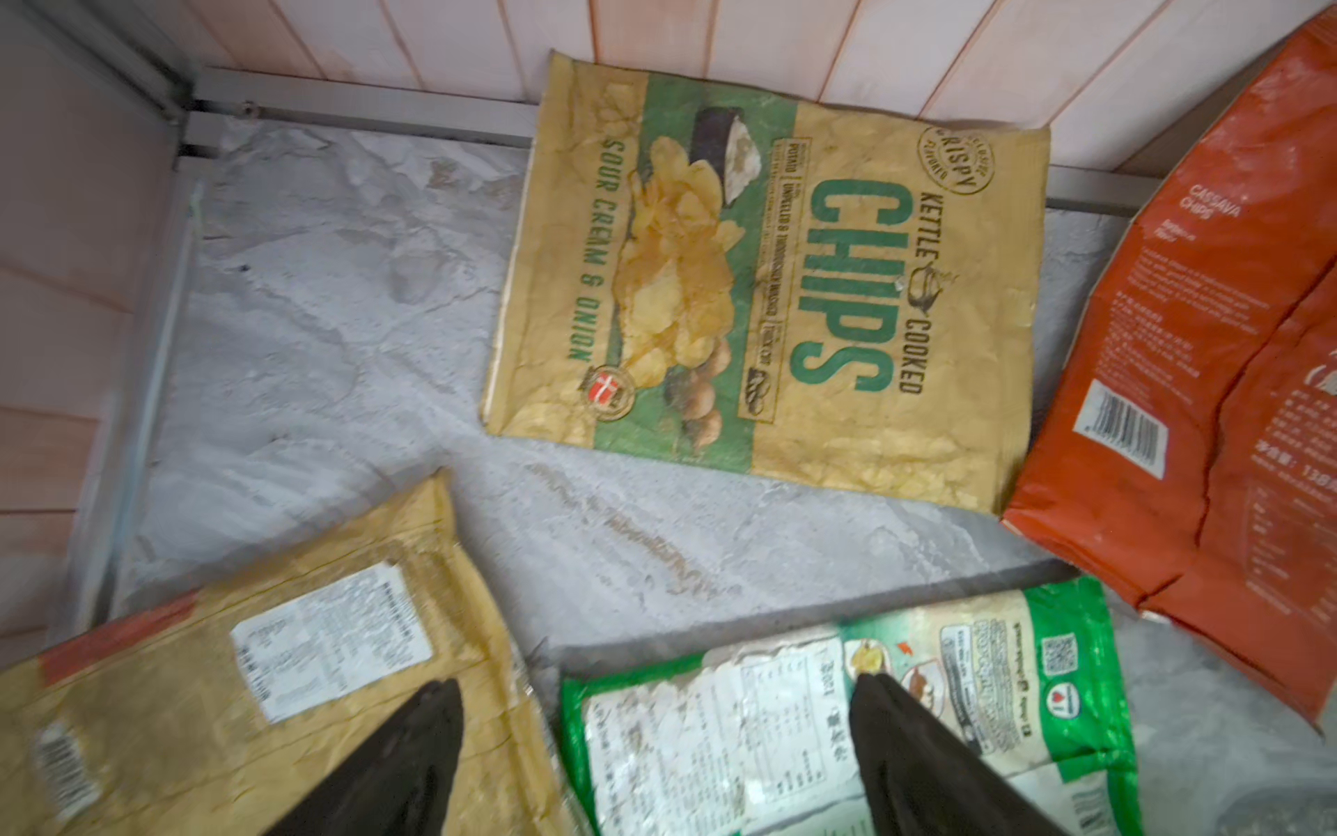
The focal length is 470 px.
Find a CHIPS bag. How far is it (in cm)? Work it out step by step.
Position in the image: (768, 303)
Endpoints: (515, 243), (1031, 324)
Span in the image = √((1031 - 515)² + (324 - 243)²) = 522 px
True span ≈ 29.2 cm
Depth = focal length × true span / span in the image = 470 × 29.2 / 522 = 26.3 cm
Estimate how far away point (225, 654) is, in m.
0.231
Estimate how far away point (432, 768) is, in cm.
8.2
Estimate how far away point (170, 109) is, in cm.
29.0
